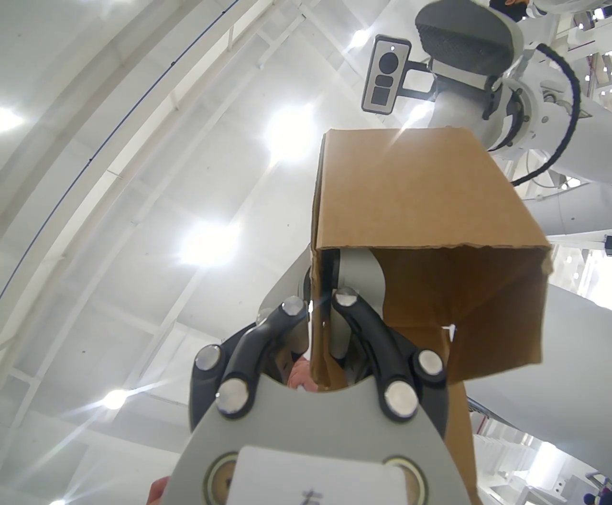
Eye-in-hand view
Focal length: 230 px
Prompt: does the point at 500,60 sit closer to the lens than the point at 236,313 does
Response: Yes.

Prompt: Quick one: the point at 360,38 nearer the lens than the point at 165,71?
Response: No.

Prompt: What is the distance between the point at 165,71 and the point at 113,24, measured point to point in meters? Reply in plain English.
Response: Roughly 0.83 m in a straight line.

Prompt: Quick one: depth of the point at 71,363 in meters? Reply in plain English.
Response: 3.36 m, roughly.

